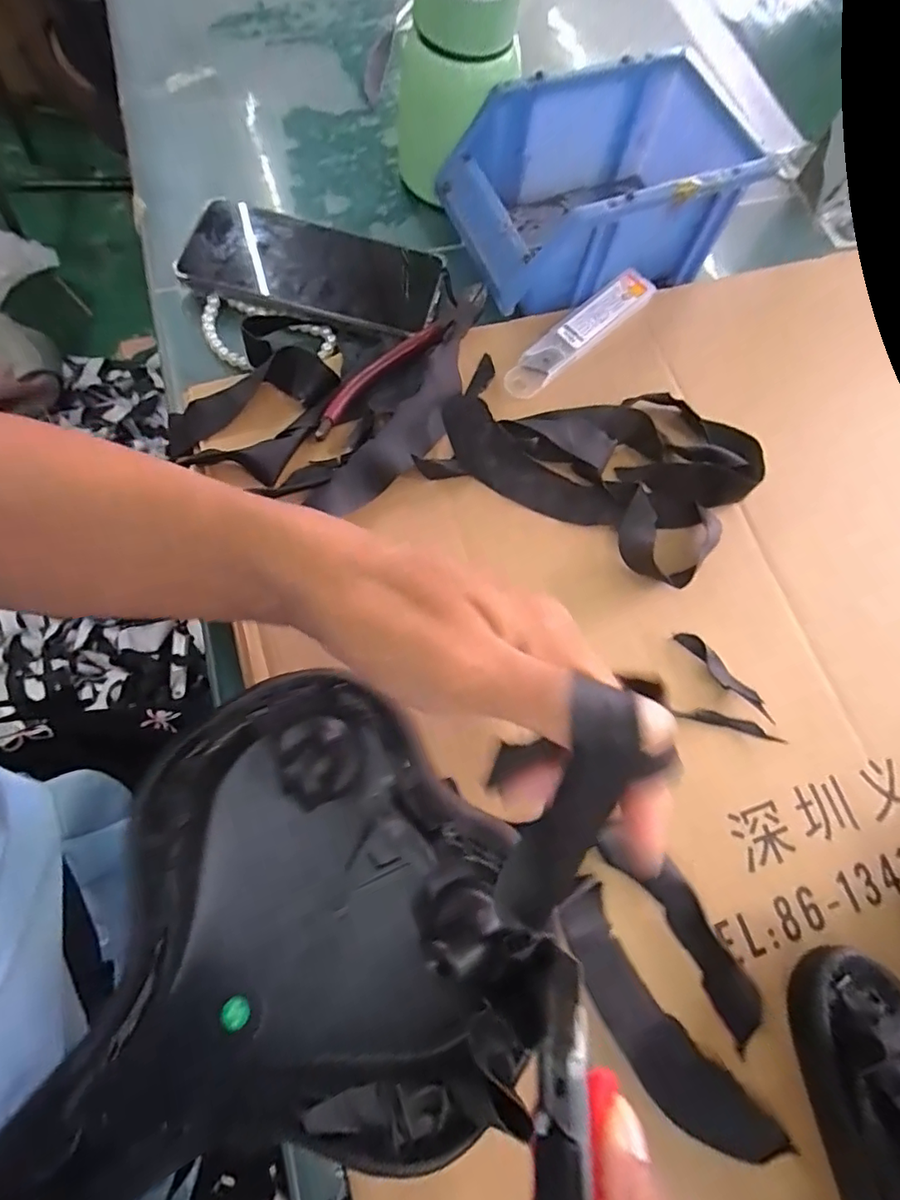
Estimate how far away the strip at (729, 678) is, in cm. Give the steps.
Edge pixels: (680, 633), (772, 722)
Physical size across the line of sight ≈ 6.8 cm
Size in pixels = √((772 − 680)² + (722 − 633)²) = 128 px
Focal length ≈ 540 px
Distance = focal length × physical size / size in pixels = 540 × 6.8 / 128 = 28.7 cm
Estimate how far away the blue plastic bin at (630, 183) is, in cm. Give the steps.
Edge pixels: (456, 229), (782, 155)
Physical size across the line of sight ≈ 22.2 cm
Size in pixels = √((782 − 456)² + (229 − 155)²) = 334 px
Distance = focal length × physical size / size in pixels = 540 × 22.2 / 334 = 35.9 cm
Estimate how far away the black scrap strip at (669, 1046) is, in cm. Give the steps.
Edge pixels: (561, 906), (754, 1164)
Physical size across the line of sight ≈ 13.8 cm
Size in pixels = √((754 − 561)² + (1164 − 906)²) = 322 px
Distance = focal length × physical size / size in pixels = 540 × 13.8 / 322 = 23.1 cm
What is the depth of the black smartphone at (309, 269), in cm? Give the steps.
Edge pixels: (188, 238), (434, 301)
Physical size across the line of sight ≈ 16.6 cm
Size in pixels = √((434 − 188)² + (301 − 238)²) = 254 px
Distance = focal length × physical size / size in pixels = 540 × 16.6 / 254 = 35.3 cm
